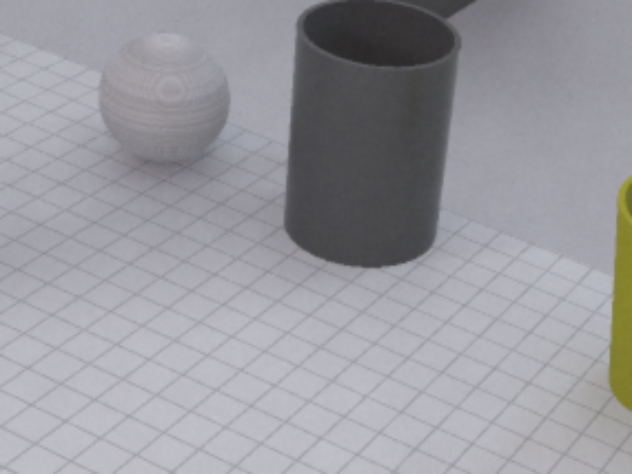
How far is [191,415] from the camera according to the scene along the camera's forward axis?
2.221 feet

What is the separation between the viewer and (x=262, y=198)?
2.722 feet

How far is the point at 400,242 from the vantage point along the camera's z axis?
2.553ft

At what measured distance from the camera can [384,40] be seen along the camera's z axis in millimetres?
797

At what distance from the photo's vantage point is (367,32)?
0.80 metres

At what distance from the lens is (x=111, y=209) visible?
0.81m

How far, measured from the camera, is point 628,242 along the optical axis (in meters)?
0.65

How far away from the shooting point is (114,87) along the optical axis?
2.685ft
